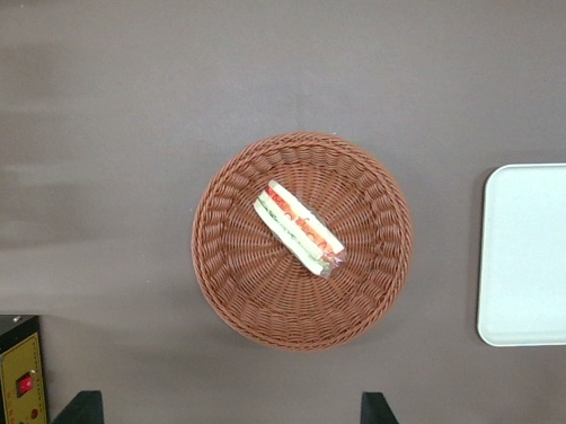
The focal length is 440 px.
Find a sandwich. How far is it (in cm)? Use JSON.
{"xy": [299, 229], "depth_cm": 53.5}
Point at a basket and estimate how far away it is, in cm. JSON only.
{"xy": [232, 275], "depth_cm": 62.9}
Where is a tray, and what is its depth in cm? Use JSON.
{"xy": [553, 254], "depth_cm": 62.7}
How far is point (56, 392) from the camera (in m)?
0.679
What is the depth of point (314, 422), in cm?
68.0
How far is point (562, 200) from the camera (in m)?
0.613
